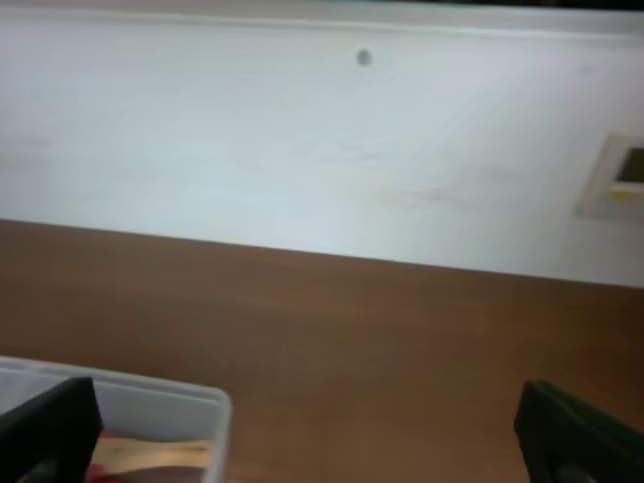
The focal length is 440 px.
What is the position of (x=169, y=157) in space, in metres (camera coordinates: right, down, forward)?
(-0.245, -0.135, 0.688)

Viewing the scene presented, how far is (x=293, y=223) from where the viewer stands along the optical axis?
74.1 centimetres

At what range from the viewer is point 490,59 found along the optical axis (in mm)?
556

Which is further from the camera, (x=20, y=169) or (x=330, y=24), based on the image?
(x=20, y=169)

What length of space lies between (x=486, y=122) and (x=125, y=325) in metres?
0.58

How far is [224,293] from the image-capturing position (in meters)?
0.68

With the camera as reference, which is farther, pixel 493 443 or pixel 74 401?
pixel 493 443

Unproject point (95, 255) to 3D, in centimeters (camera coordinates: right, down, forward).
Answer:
(-38.9, 2.4, 72.9)

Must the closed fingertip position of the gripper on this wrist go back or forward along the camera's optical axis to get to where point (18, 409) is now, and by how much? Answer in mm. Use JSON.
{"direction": "back", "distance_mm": 21}

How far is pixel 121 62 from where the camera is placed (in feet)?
1.98

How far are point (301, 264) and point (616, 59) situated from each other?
514mm

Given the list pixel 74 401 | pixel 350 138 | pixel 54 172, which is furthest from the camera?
pixel 54 172

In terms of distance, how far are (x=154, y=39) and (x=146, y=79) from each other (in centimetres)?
6.0

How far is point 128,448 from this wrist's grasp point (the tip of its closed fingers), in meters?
0.45

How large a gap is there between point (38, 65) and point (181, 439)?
0.56m

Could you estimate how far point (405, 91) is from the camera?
23.23 inches

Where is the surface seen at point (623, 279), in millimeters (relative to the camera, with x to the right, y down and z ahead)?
(496, 63, 734)

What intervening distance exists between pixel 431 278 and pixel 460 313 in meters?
0.09

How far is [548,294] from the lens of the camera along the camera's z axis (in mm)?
718

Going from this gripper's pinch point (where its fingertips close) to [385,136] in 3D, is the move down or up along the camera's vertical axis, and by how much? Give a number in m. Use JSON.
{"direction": "up", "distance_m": 0.186}

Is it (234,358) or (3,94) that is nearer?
(234,358)

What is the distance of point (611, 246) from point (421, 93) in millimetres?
396

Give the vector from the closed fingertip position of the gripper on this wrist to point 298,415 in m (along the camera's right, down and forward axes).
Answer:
(-0.024, 0.173, 0.424)

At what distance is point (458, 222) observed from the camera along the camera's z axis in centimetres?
70.4

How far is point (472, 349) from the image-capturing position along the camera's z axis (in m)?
0.62

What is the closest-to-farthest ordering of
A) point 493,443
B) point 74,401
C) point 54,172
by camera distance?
1. point 74,401
2. point 493,443
3. point 54,172

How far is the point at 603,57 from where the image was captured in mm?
540
